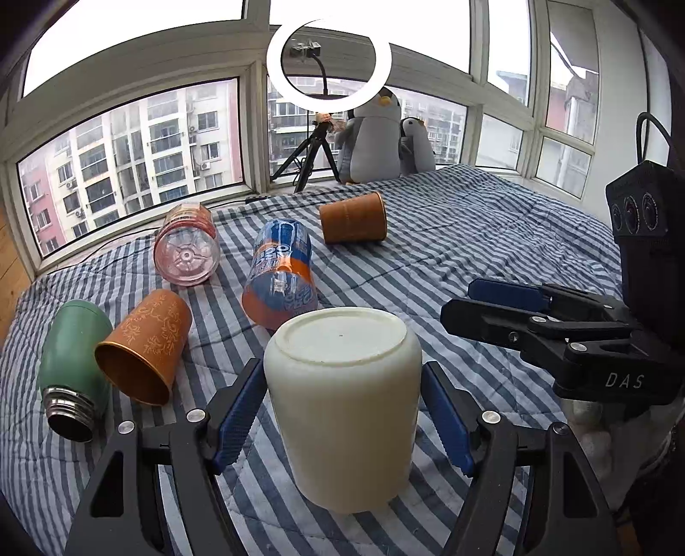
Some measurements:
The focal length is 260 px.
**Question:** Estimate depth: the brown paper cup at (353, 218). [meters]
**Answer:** Approximately 0.338 m.

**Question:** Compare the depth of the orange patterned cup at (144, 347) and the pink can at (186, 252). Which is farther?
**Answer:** The pink can.

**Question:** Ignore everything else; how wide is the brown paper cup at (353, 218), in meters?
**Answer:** Approximately 0.061 m.

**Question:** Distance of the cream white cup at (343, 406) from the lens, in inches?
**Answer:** Approximately 3.6 in.

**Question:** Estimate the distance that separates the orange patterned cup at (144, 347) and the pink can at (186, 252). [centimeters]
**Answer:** Approximately 15.6 cm.

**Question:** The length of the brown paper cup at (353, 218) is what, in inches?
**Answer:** Approximately 3.4 in.

